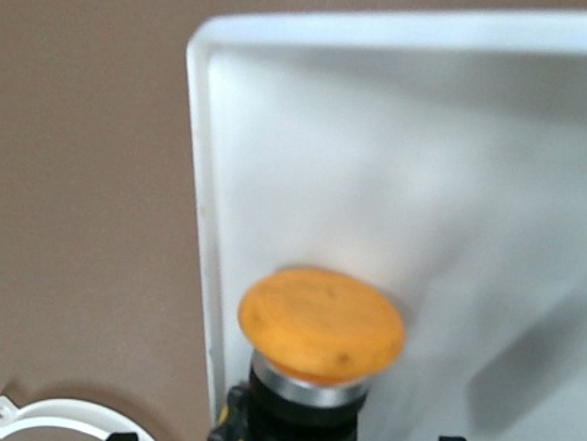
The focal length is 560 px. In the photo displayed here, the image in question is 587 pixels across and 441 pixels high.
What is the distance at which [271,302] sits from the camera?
0.14 m

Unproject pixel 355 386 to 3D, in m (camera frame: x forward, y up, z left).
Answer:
(0.143, -0.043, -0.016)

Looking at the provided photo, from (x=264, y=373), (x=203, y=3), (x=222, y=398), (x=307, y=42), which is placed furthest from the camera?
(x=203, y=3)

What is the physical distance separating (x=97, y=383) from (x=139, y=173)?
0.573ft

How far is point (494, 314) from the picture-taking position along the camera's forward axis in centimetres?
15.0

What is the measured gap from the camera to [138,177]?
0.38 metres

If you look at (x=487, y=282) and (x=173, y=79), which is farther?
(x=173, y=79)

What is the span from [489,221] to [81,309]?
348 mm

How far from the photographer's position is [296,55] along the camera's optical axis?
0.14 m

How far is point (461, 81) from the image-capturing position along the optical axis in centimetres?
12.6

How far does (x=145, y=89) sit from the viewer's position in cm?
35.6

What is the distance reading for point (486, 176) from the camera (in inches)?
5.32

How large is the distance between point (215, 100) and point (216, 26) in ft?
0.06

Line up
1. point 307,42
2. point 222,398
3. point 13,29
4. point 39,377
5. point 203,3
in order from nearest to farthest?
point 307,42 < point 222,398 < point 203,3 < point 13,29 < point 39,377

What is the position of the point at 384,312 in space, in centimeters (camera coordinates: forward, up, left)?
(14.5, -2.4, -2.4)

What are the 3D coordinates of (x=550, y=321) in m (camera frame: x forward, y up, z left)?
(0.146, -0.027, -0.069)

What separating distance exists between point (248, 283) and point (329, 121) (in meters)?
0.05

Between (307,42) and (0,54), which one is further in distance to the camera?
(0,54)

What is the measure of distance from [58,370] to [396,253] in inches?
14.52

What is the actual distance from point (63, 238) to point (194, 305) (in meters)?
0.10

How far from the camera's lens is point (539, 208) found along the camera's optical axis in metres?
0.13

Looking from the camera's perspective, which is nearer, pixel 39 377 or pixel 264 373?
pixel 264 373

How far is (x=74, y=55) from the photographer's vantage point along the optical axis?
1.172 feet
